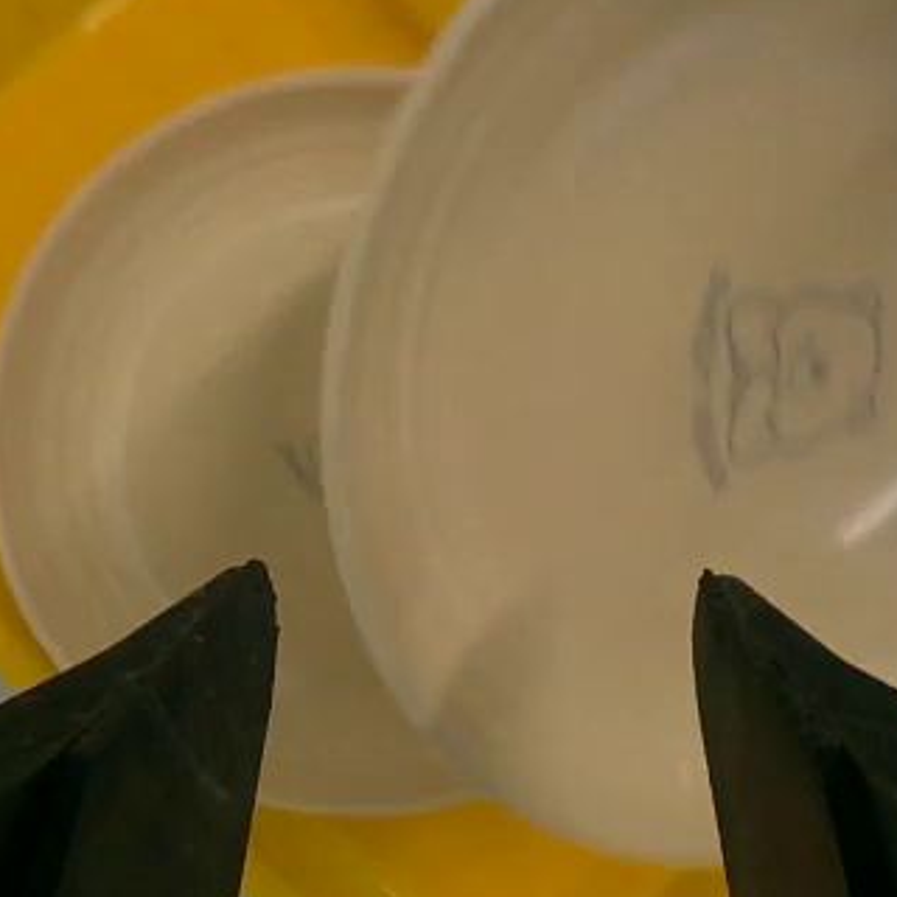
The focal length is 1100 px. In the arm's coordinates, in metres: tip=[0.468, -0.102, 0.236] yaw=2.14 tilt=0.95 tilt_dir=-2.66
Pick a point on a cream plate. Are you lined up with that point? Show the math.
Cream plate: pixel (794, 267)
Going straight down, the gripper lands at: (470, 588)
Offset right in the image ≈ 0.062 m
Offset up in the image ≈ 0.060 m
Image right, in the arm's axes = (cos(yaw), sin(yaw)) = (cos(2.14), sin(2.14)) = (-0.539, 0.842)
Image up, in the arm's axes = (-sin(yaw), cos(yaw)) = (-0.842, -0.539)
Move = offset right · image right + offset up · image up = 0.062 · (-0.539, 0.842) + 0.060 · (-0.842, -0.539) = (-0.084, 0.020) m
Target = tip + move = (0.468, -0.102) + (-0.084, 0.020) = (0.384, -0.082) m
Distance to move = √((-0.084)² + 0.020²) = 0.086 m
Lined up (within 0.02 m)? 0.086 ≥ 0.02, so no
